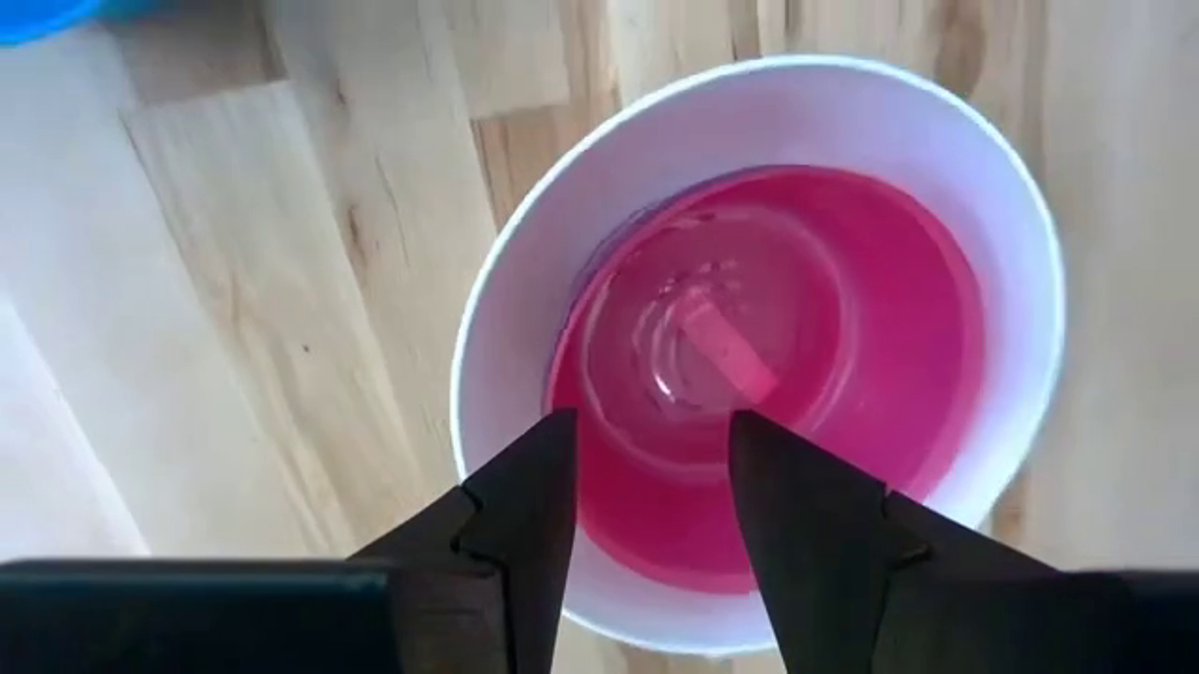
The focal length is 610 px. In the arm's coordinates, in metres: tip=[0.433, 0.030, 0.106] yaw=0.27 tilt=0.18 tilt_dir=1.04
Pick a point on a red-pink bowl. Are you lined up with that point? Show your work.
Red-pink bowl: at (769, 375)
Going straight down, the gripper lands at: (606, 348)
Gap right in the image ≈ 0.055 m
Gap up in the image ≈ -0.012 m
Image right, in the arm's axes = (cos(yaw), sin(yaw)) = (cos(0.27), sin(0.27)) = (0.964, 0.267)
Image up, in the arm's axes = (-sin(yaw), cos(yaw)) = (-0.267, 0.964)
Move = gap right · image right + gap up · image up = 0.055 · (0.964, 0.267) + (-0.012) · (-0.267, 0.964) = (0.056, 0.003) m
Target = tip + move = (0.433, 0.030) + (0.056, 0.003) = (0.489, 0.033) m
Distance to move = √(0.056² + 0.003²) = 0.056 m
Lined up (within 0.02 m)? 0.056 ≥ 0.02, so no
